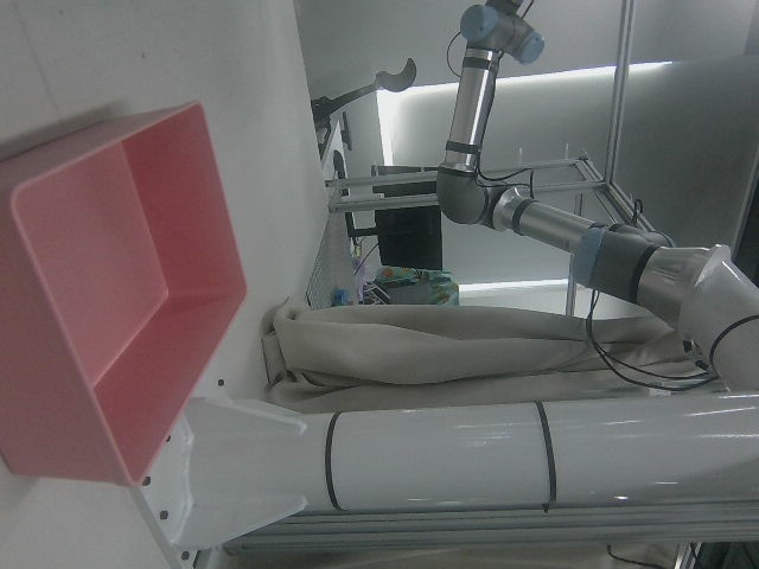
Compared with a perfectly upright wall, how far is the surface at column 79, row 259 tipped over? about 89 degrees
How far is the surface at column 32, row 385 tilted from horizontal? about 88 degrees
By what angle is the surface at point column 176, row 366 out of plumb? about 0 degrees
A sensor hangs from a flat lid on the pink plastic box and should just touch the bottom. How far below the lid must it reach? about 0.099 m
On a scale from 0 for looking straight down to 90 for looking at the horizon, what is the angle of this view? about 84 degrees
